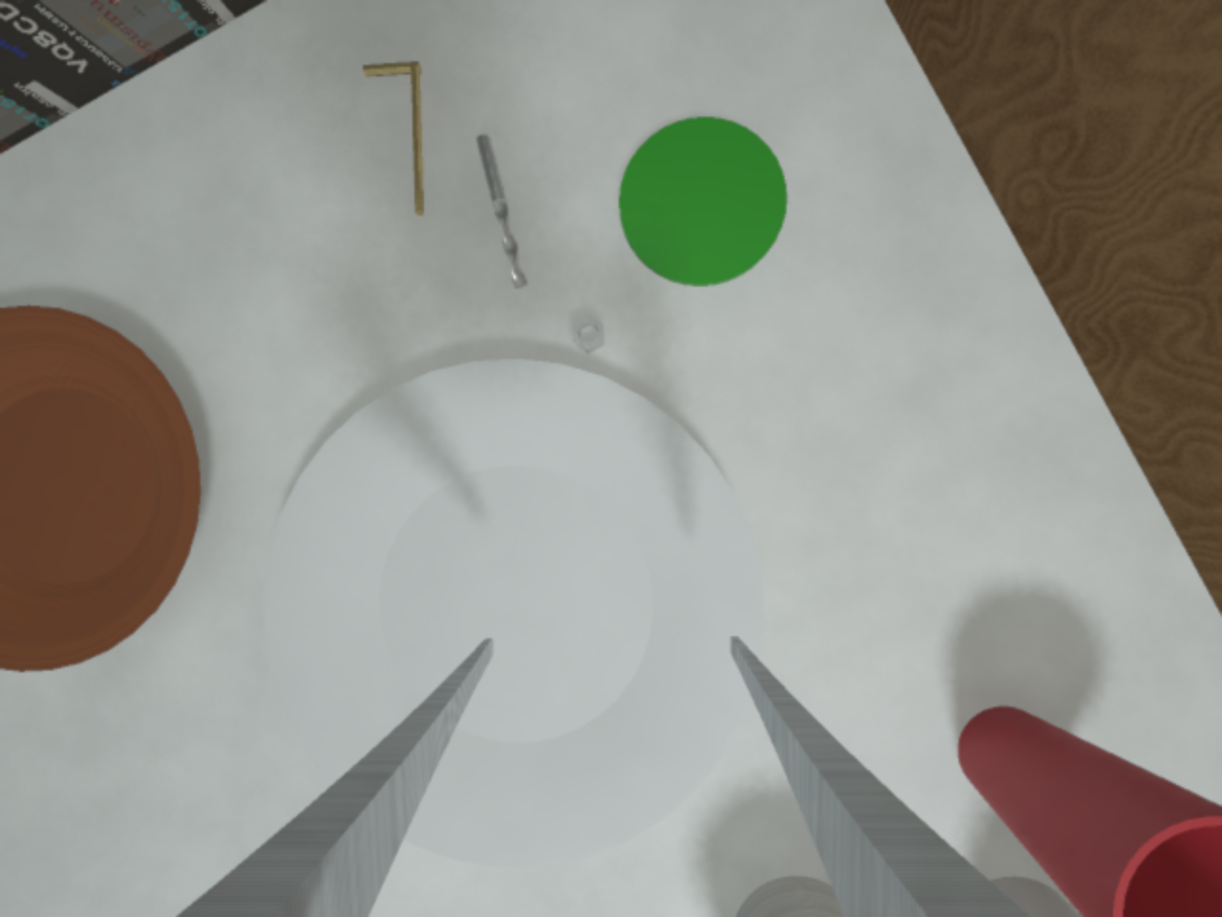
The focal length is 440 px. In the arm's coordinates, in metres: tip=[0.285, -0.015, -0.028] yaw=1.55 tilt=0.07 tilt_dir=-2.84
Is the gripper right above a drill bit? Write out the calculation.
Drill bit: pixel (501, 207)
Where the gripper would land: (615, 596)
Gap right in the image ≈ -0.058 m
Gap up in the image ≈ 0.208 m
Image right, in the arm's axes = (cos(yaw), sin(yaw)) = (cos(1.55), sin(1.55)) = (0.021, 1.000)
Image up, in the arm's axes = (-sin(yaw), cos(yaw)) = (-1.000, 0.021)
Move = gap right * image right + gap up * image up = -0.058 * (0.021, 1.000) + 0.208 * (-1.000, 0.021) = (-0.209, -0.054) m
Target = tip + move = (0.285, -0.015) + (-0.209, -0.054) = (0.076, -0.069) m
Length of the move = sqrt((-0.209)^2 + (-0.054)^2) = 0.216 m
Lined up (within 0.02 m)? 0.216 >= 0.02, so no
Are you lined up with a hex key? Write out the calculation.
Hex key: pixel (417, 117)
Where the gripper would land: (615, 596)
Gap right in the image ≈ -0.103 m
Gap up in the image ≈ 0.259 m
Image right, in the arm's axes = (cos(yaw), sin(yaw)) = (cos(1.55), sin(1.55)) = (0.021, 1.000)
Image up, in the arm's axes = (-sin(yaw), cos(yaw)) = (-1.000, 0.021)
Move = gap right * image right + gap up * image up = -0.103 * (0.021, 1.000) + 0.259 * (-1.000, 0.021) = (-0.261, -0.098) m
Target = tip + move = (0.285, -0.015) + (-0.261, -0.098) = (0.024, -0.113) m
Length of the move = sqrt((-0.261)^2 + (-0.098)^2) = 0.279 m
Lined up (within 0.02 m)? 0.279 >= 0.02, so no
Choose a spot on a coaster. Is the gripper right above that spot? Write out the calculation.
Coaster: pixel (703, 201)
Where the gripper would land: (615, 596)
Gap right in the image ≈ 0.050 m
Gap up in the image ≈ 0.208 m
Image right, in the arm's axes = (cos(yaw), sin(yaw)) = (cos(1.55), sin(1.55)) = (0.021, 1.000)
Image up, in the arm's axes = (-sin(yaw), cos(yaw)) = (-1.000, 0.021)
Move = gap right * image right + gap up * image up = 0.050 * (0.021, 1.000) + 0.208 * (-1.000, 0.021) = (-0.207, 0.054) m
Target = tip + move = (0.285, -0.015) + (-0.207, 0.054) = (0.078, 0.039) m
Length of the move = sqrt((-0.207)^2 + 0.054^2) = 0.214 m
Lined up (within 0.02 m)? 0.214 >= 0.02, so no
